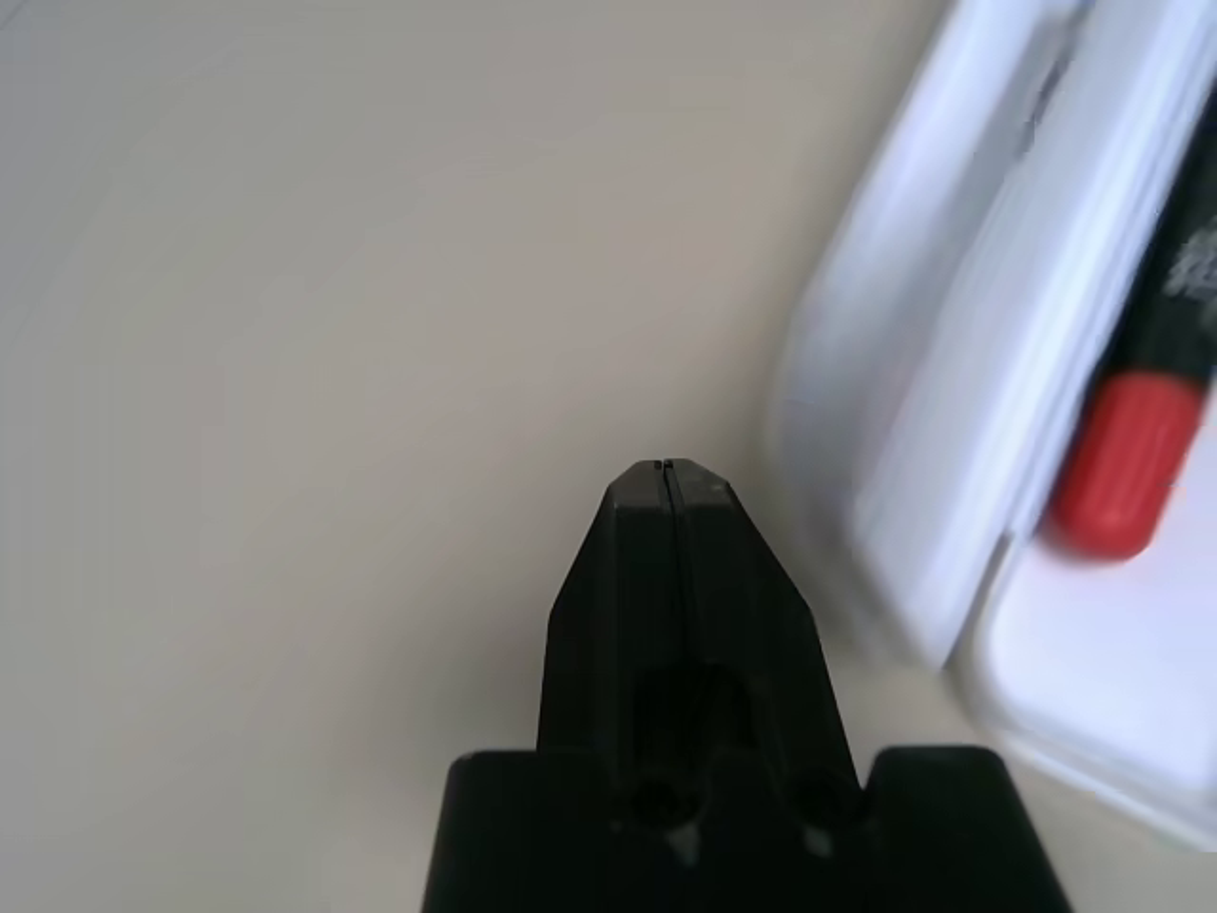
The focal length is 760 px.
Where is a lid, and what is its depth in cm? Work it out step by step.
Position in the image: (1046, 248)
Opposite edges: (835, 238), (1102, 345)
Apparent size = √((1102 − 835)² + (345 − 238)²) = 288 px
Real size ≈ 5.8 cm
Depth = focal length × real size / apparent size = 760 × 5.8 / 288 = 15.3 cm
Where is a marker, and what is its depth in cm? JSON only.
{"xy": [1143, 417], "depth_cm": 13.4}
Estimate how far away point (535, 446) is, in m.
0.173
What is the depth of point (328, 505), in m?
0.179
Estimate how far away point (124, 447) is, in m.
0.200
